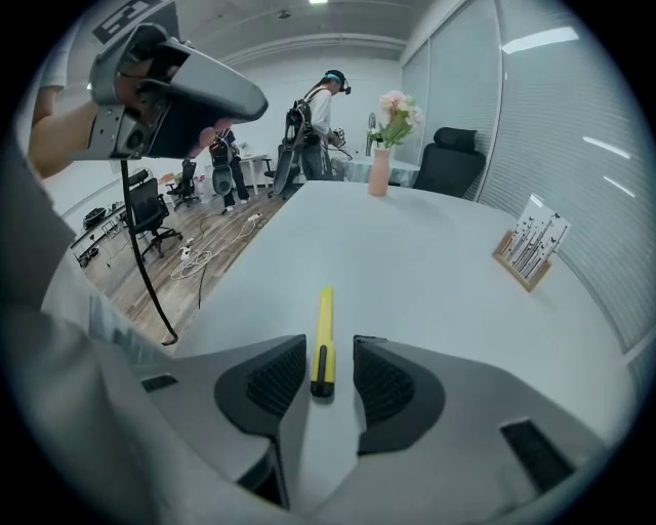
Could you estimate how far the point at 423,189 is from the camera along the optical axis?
3.547ft

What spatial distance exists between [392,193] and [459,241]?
0.954 feet

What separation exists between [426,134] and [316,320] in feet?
7.46

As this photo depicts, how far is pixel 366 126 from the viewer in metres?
2.45

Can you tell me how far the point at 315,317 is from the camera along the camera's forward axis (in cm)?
14.1

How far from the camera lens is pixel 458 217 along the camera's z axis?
34.6cm

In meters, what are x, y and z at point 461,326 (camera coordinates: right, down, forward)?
(0.140, 0.070, 0.123)

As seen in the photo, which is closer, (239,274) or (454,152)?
(239,274)

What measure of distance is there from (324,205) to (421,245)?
234 mm

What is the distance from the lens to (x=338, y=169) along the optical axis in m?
1.45

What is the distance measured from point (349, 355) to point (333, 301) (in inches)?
2.16

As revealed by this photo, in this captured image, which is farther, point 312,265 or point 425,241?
point 425,241

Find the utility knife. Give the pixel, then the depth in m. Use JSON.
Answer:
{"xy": [322, 338], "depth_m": 0.117}

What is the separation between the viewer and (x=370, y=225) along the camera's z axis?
0.941 feet

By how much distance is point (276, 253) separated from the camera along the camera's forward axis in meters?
0.22

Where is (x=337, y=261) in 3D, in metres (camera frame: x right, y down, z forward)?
(0.014, 0.004, 0.203)

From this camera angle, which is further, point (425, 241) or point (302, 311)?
point (425, 241)

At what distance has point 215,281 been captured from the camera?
4.031 feet
